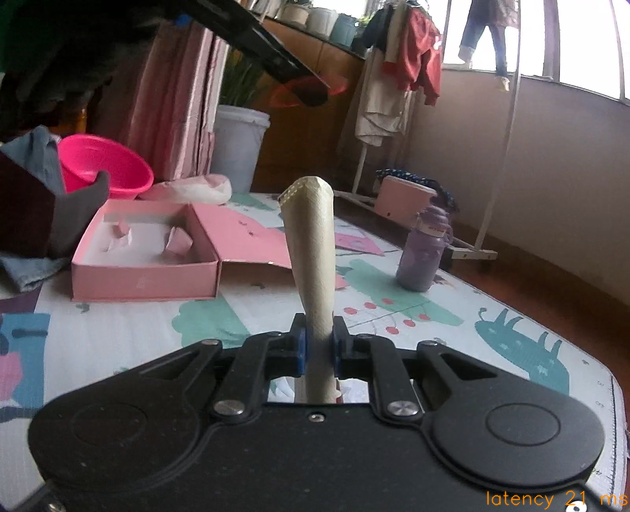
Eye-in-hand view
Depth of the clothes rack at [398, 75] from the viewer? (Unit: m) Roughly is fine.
1.15 m.
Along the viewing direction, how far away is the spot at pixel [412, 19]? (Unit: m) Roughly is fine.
1.04 m.
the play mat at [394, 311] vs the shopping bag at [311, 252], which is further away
The play mat.
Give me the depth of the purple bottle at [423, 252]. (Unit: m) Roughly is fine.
0.61 m.
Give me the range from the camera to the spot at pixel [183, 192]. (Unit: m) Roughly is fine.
0.82 m.
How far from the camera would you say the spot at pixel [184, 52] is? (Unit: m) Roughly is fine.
0.72 m.
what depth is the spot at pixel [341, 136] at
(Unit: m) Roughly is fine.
1.74 m.
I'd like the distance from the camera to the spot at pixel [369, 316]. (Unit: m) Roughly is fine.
0.48 m.
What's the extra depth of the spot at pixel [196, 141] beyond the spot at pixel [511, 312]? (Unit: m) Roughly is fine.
0.29 m.
